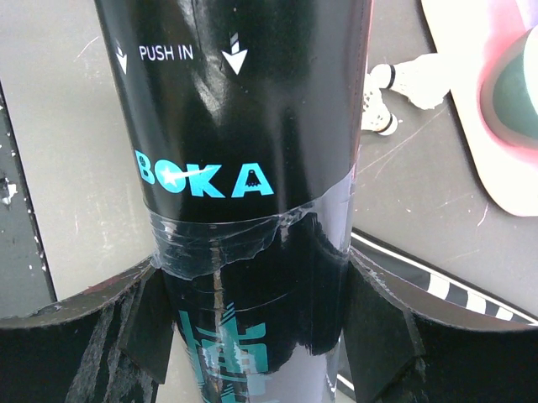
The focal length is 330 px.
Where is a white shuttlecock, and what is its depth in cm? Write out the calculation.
Location: (421, 79)
Edge pixels: (407, 61), (417, 106)
Size in pixels = √((417 - 407)² + (106 - 61)²) = 46 px
Real size ≈ 5.5 cm
Depth = focal length · real size / size in pixels = 330 · 5.5 / 46 = 39.5 cm
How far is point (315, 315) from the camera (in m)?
0.101
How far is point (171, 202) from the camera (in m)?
0.077
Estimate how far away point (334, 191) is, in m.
0.084
